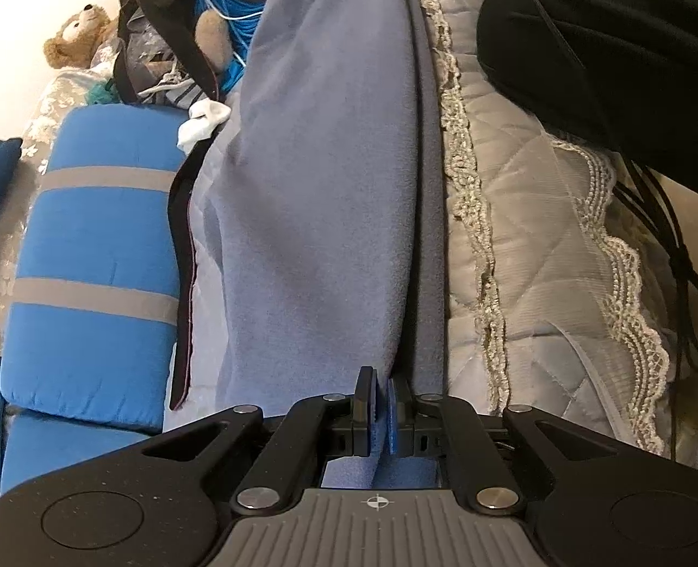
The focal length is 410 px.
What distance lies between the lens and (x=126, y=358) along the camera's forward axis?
1.801ft

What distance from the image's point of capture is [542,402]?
0.133 m

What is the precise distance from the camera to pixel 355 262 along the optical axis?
0.639 feet

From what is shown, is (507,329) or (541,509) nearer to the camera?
(541,509)

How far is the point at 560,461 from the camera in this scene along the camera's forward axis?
65 millimetres

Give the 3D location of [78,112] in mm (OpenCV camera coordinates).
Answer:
(-567, -351, 643)

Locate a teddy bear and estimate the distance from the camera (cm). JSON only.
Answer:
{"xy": [78, 35], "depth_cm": 76.7}

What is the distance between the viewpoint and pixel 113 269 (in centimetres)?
57.2

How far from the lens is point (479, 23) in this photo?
20.0 centimetres

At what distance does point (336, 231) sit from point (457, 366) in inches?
3.80

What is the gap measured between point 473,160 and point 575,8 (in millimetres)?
98

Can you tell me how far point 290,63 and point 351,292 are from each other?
0.247m

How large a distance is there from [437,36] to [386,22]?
0.040 metres

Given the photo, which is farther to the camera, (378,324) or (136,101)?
(136,101)

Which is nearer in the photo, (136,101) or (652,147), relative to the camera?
(652,147)

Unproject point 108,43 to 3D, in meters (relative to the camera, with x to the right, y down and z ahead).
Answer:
(-0.550, -0.534, 0.669)

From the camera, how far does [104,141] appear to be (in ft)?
2.059

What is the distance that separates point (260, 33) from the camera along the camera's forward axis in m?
0.358

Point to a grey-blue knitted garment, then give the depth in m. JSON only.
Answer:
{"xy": [321, 190], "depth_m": 0.232}

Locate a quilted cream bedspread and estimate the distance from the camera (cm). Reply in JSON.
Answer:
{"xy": [531, 244], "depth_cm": 15.9}
